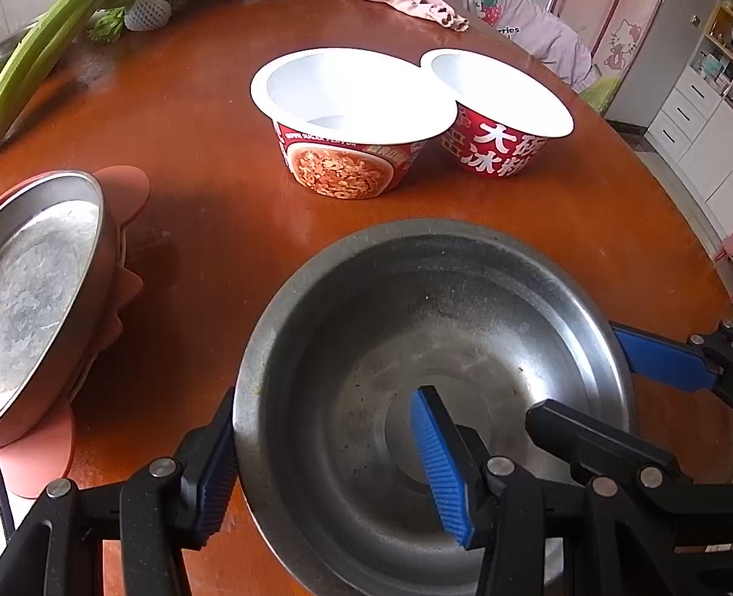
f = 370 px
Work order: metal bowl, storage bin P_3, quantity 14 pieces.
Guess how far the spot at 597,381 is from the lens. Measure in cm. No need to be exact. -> ~13 centimetres
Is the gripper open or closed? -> The gripper is open, with its fingers spread apart.
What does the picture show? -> Black gripper fingers with blue pads reach around a metal bowl on a brown table, with two red and white food tubs behind it and a metal pan to the left.
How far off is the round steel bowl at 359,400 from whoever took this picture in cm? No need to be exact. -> ~14 centimetres
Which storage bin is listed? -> Bin P_3
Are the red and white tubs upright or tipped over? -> Upright
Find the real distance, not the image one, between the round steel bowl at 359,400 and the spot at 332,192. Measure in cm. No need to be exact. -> ~11 centimetres
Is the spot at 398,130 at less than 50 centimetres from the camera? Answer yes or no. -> yes
